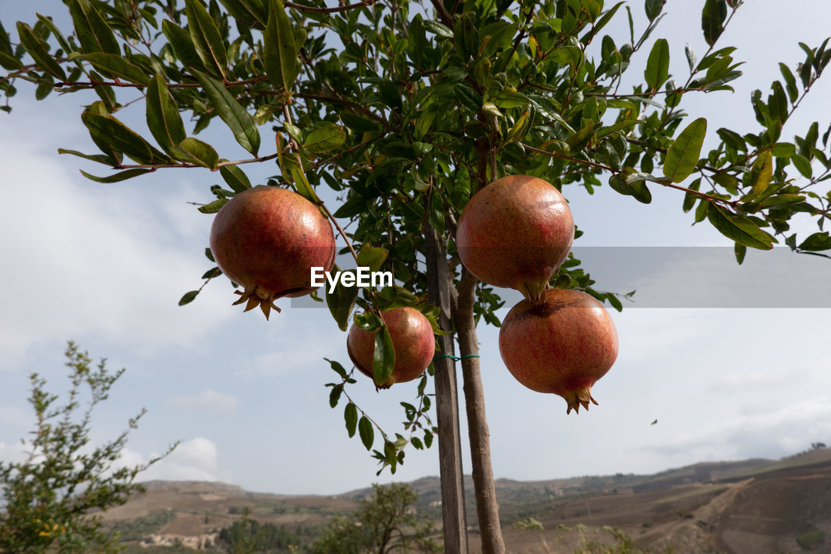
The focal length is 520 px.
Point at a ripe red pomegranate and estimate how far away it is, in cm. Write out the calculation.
Location: (270, 245)
Endpoints: (213, 221), (330, 269)
Size in the image = √((330 - 213)² + (269 - 221)²) = 126 px
True size ≈ 9.1 cm
Distance from the camera = focal length · true size / size in the image = 520 · 9.1 / 126 = 37.6 cm
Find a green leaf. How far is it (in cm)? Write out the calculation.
Location: (121, 138)
Endpoints: (80, 115), (163, 162)
Size in the image = √((163 - 80)² + (162 - 115)²) = 95 px
True size ≈ 6.4 cm
Distance from the camera = focal length · true size / size in the image = 520 · 6.4 / 95 = 35.0 cm
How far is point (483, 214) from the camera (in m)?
0.413
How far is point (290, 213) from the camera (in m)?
0.378
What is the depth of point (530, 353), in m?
0.452
